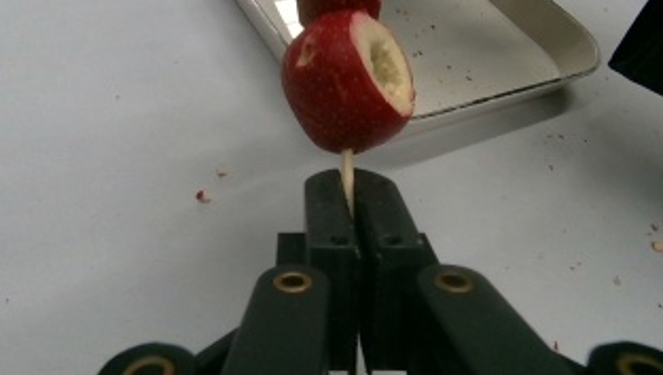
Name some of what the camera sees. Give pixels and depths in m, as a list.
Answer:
- tray [530,37]: 0.237 m

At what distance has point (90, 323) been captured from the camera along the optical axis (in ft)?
0.346

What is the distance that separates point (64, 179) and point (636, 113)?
0.243 metres

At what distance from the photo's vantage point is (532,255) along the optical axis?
0.507 ft

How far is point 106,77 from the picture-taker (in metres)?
0.152

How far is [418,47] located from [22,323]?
0.177 metres

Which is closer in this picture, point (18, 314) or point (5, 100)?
point (18, 314)

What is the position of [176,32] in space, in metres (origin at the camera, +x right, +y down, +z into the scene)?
(-0.061, -0.061, 0.175)

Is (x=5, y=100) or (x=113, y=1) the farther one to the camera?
(x=113, y=1)

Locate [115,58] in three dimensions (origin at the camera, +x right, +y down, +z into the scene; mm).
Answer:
(-78, -46, 159)

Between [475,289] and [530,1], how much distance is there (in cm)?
21.4

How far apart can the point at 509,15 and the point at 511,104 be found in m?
0.075

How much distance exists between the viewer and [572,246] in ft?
0.530

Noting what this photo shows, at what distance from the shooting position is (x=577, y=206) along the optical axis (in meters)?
0.175

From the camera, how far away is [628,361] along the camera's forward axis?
5.9 cm

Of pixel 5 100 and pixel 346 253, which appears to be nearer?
pixel 346 253

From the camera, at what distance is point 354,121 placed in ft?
0.298

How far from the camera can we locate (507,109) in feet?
0.654
